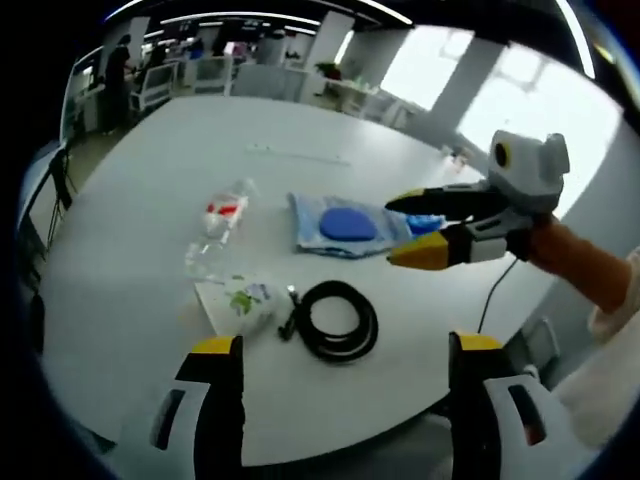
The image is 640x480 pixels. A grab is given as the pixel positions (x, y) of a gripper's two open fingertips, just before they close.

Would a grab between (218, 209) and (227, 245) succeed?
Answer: No

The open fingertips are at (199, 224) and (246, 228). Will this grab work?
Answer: Yes

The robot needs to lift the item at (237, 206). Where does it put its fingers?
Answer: [[207, 203], [256, 217]]

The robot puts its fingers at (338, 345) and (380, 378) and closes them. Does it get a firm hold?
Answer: No

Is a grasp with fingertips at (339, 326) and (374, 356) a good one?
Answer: Yes

